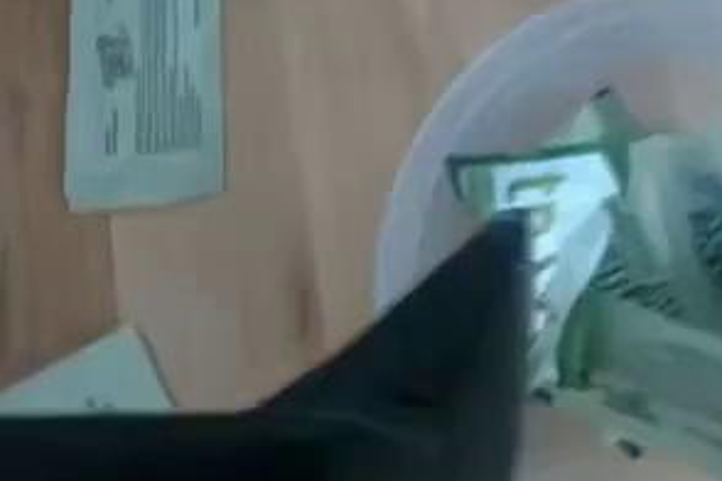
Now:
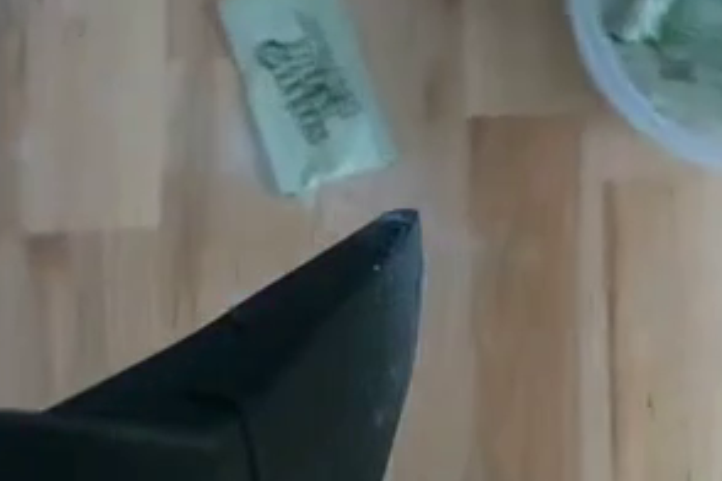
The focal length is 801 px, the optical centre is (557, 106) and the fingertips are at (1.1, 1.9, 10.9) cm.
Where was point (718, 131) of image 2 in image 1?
out of view
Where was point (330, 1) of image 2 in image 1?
[136, 369]
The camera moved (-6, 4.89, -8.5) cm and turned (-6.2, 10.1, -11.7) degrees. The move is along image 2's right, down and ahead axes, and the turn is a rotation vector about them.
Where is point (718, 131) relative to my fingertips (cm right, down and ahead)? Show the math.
Match in image 1: out of view, so can't triangulate
Depth: about 23.9 cm
Right of the camera = (x - centre x) * depth / focal length = (718 - 557) * 23.9 / 801 = 4.8 cm
Down from the camera = (y - centre y) * depth / focal length = (131 - 106) * 23.9 / 801 = 0.7 cm
Offset = (right, down, depth) - fingertips = (4.8, 0.7, 23.9) - (1.1, 1.9, 10.9) = (3.7, -1.2, 13.0) cm
Between the fingers? no
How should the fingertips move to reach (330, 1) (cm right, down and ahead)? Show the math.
Match in image 1: (136, 369)
Lens distortion: small
With the camera's turn undone = (136, 369) rotated by (6.2, -10.1, 11.7) degrees = (-93, 189)
Disparity in x = -93 - 330 = -423 px
Pixels from centre = -93 - 557 = -650 px
Depth = (focal length * move right - pixels from centre * move ahead) / disparity = (801 * (-6) - (-650) * (-8.5)) / (-423) = (-4806 - 5525) / (-423) = -10331 / (-423) = 24.4 cm
Right of the camera = (x - centre x) * depth / focal length = (330 - 557) * 24.4 / 801 = -6.9 cm
Down from the camera = (y - centre y) * depth / focal length = (1 - 106) * 24.4 / 801 = -3.2 cm
Offset = (right, down, depth) - fingertips = (-6.9, -3.2, 24.4) - (1.1, 1.9, 10.9) = (-8.0, -5.1, 13.5) cm
Between the fingers? no
